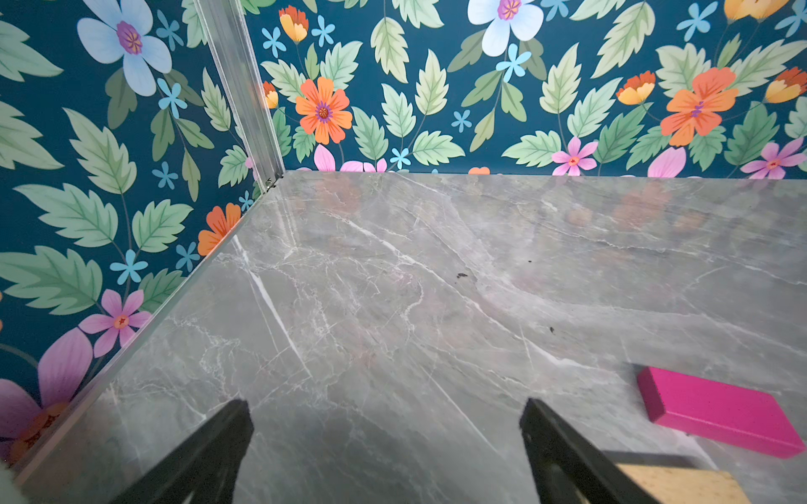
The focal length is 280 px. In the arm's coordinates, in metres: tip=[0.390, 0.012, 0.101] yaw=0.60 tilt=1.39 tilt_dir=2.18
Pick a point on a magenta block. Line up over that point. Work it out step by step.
Magenta block: at (727, 413)
Going straight down, the gripper lands at: (400, 499)
Offset right in the image ≈ 0.185 m
Offset up in the image ≈ 0.029 m
Image right, in the arm's axes = (cos(yaw), sin(yaw)) = (cos(0.60), sin(0.60)) = (0.825, 0.565)
Image up, in the arm's axes = (-sin(yaw), cos(yaw)) = (-0.565, 0.825)
Move = offset right × image right + offset up × image up = 0.185 × (0.825, 0.565) + 0.029 × (-0.565, 0.825) = (0.136, 0.128) m
Target = tip + move = (0.390, 0.012) + (0.136, 0.128) = (0.526, 0.140) m
Length of the move = √(0.136² + 0.128²) = 0.187 m
Lined up to begin with (within 0.02 m)? 0.187 ≥ 0.02, so no
